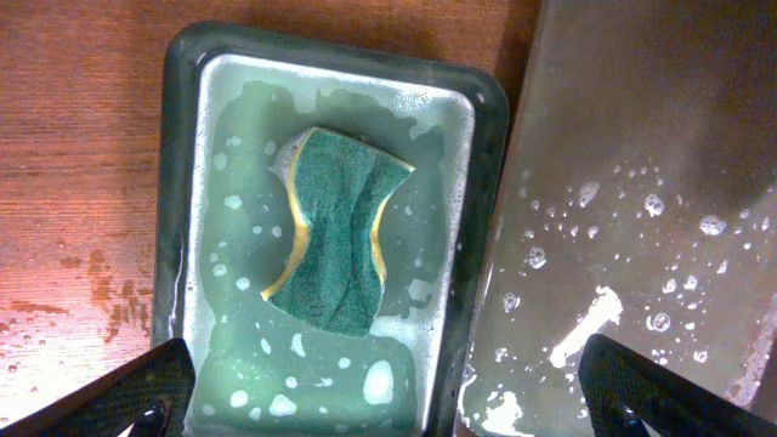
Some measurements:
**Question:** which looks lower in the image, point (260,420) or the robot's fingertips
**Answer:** In the image, point (260,420) appears lower than the robot's fingertips.

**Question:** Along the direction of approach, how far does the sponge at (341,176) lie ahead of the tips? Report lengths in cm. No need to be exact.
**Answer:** 15 centimetres.

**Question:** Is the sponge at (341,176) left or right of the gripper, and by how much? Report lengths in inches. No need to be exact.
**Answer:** 1 inch left.

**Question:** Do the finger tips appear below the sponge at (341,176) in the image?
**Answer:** Yes.

